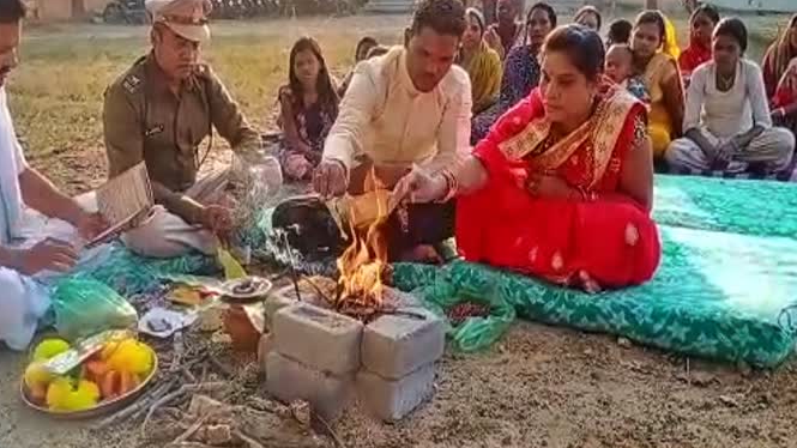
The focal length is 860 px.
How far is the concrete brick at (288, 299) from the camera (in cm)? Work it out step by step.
Edges: (265, 327), (323, 301)
True span ≈ 20.1 cm
Span in pixels = √((323 - 265)² + (327 - 301)²) = 64 px
Depth = focal length · true span / span in pixels = 860 · 20.1 / 64 = 270.1 cm
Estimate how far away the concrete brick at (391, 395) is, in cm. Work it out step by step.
Edges: (357, 395), (434, 387)
True span ≈ 22.6 cm
Span in pixels = √((434 - 357)² + (395 - 387)²) = 77 px
Depth = focal length · true span / span in pixels = 860 · 22.6 / 77 = 252.4 cm
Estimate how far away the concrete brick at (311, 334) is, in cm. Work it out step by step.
Edges: (269, 324), (360, 352)
True span ≈ 27.4 cm
Span in pixels = √((360 - 269)² + (352 - 324)²) = 95 px
Depth = focal length · true span / span in pixels = 860 · 27.4 / 95 = 248.0 cm
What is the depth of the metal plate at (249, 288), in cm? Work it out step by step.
Edges: (219, 294), (272, 283)
True span ≈ 20.8 cm
Span in pixels = √((272 - 219)² + (294 - 283)²) = 54 px
Depth = focal length · true span / span in pixels = 860 · 20.8 / 54 = 331.3 cm
